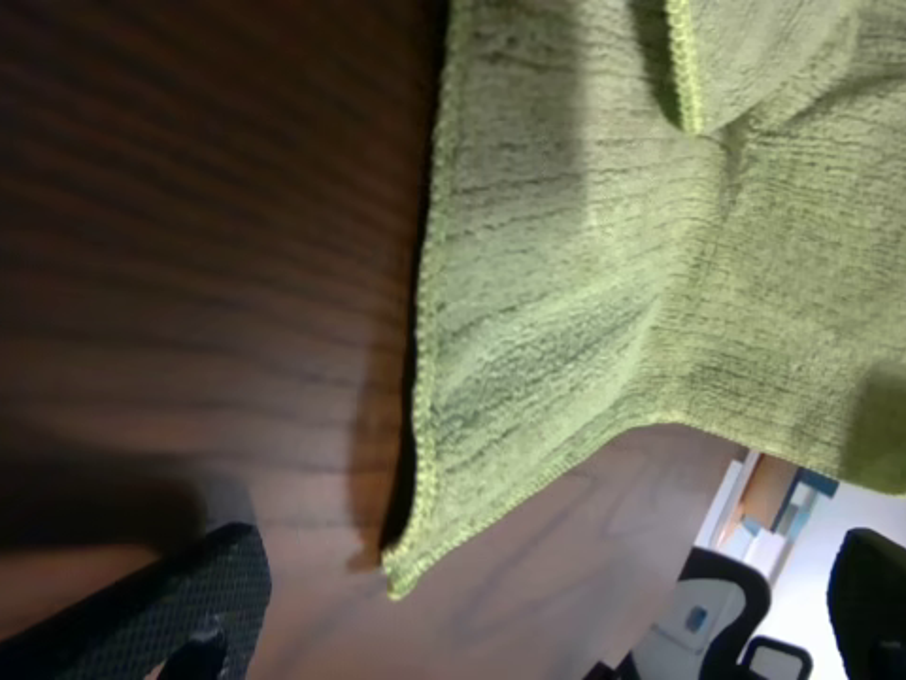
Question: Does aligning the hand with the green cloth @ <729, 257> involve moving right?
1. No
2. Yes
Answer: 2.

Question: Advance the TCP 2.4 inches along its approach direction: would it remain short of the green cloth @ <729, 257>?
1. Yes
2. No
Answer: 1.

